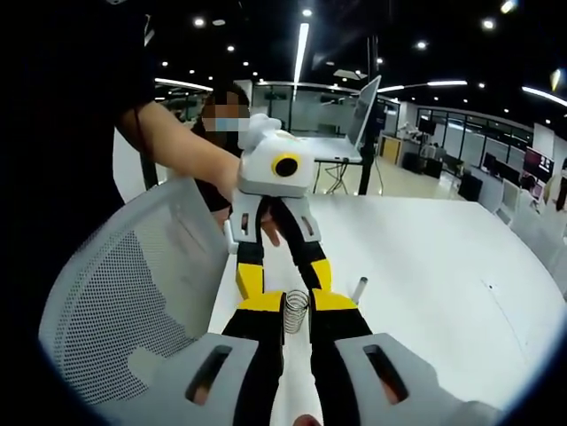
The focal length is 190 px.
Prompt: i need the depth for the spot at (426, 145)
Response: around 12.8 feet

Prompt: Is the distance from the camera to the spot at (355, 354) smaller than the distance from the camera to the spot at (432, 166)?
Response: yes

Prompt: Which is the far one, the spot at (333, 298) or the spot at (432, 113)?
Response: the spot at (432, 113)

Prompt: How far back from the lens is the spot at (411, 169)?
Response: around 13.5 feet

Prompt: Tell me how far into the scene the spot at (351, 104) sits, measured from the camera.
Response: around 15.4 feet

